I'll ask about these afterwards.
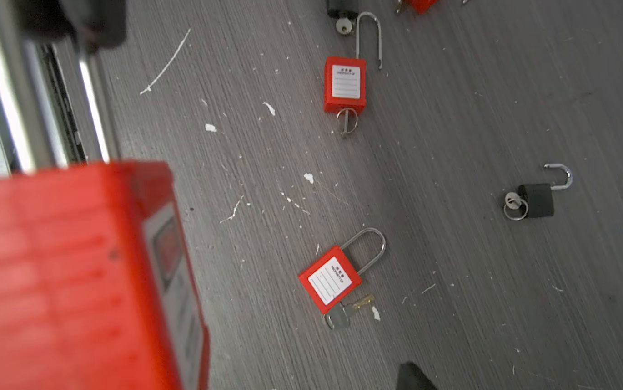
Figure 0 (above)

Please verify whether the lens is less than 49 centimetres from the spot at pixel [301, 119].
Yes

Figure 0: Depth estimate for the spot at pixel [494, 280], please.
I'd estimate 31 centimetres.

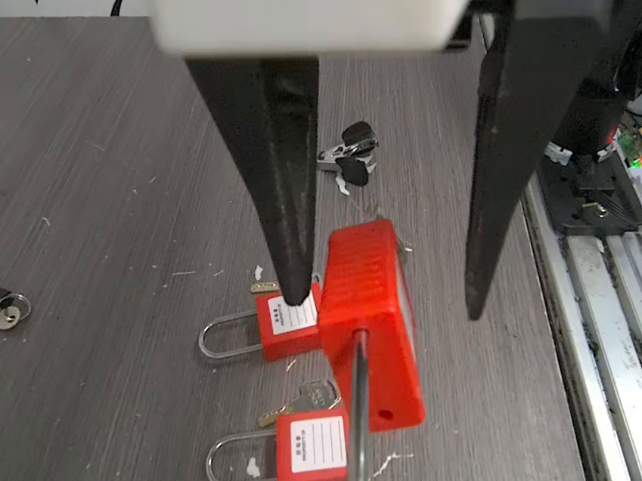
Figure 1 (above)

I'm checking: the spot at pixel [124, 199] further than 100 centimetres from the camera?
No

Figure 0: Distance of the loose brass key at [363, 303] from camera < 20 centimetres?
No

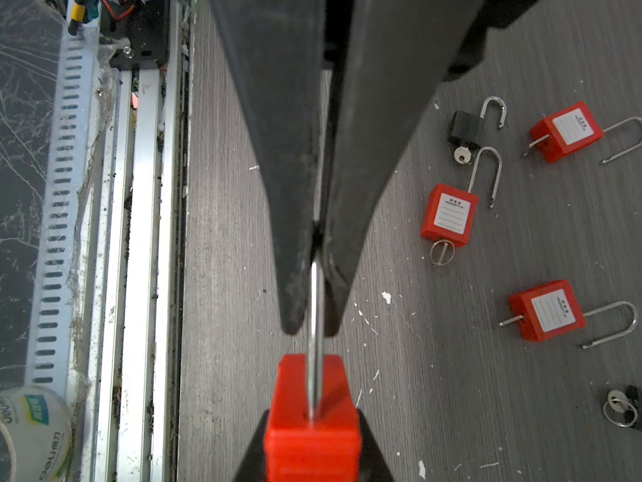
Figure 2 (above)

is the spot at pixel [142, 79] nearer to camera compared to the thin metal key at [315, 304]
No

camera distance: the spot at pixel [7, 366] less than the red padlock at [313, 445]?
No

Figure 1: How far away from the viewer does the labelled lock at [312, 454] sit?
That's 28 centimetres.

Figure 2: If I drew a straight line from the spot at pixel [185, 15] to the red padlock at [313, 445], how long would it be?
approx 43 centimetres

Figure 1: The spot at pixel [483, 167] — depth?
Its depth is about 12 centimetres.

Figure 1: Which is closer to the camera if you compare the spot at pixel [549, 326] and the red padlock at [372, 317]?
That would be the red padlock at [372, 317].

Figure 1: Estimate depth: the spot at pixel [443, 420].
Roughly 30 centimetres from the viewpoint.

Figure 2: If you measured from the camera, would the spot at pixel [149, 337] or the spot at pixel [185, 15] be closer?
Closer: the spot at pixel [149, 337]

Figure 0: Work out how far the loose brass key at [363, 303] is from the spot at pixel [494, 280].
Best guess: 14 centimetres.

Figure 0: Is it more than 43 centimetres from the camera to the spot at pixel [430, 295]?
No

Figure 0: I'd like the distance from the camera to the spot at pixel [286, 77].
About 31 centimetres from the camera.

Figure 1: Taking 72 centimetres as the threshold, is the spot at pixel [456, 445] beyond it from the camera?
No

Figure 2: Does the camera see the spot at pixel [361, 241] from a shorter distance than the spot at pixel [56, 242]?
Yes

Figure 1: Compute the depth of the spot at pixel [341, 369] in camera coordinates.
12 centimetres from the camera.

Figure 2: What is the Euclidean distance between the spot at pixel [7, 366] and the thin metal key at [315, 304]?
Straight line: 35 centimetres.

